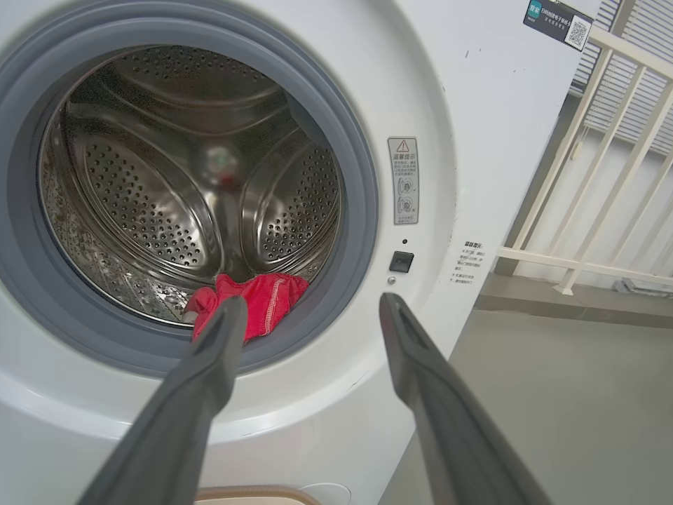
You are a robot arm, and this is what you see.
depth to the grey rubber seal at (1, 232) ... 24.1 centimetres
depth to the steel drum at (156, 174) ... 57.2 centimetres
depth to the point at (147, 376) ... 33.0 centimetres
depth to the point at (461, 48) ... 25.2 centimetres
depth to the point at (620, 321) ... 138.8 centimetres
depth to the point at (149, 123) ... 52.8 centimetres
